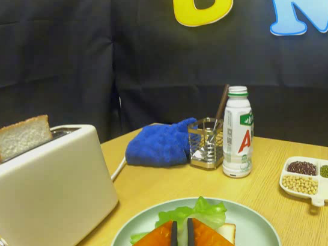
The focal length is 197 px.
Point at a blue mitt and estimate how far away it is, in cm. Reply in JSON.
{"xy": [161, 144], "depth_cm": 46.7}
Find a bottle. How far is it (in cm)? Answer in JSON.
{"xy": [239, 133], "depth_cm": 36.4}
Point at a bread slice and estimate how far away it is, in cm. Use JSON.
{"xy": [20, 136], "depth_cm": 19.6}
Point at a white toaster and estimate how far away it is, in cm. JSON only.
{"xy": [46, 203], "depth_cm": 17.7}
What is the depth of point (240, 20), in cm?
50.1
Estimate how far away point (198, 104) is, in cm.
72.9
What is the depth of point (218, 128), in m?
0.42
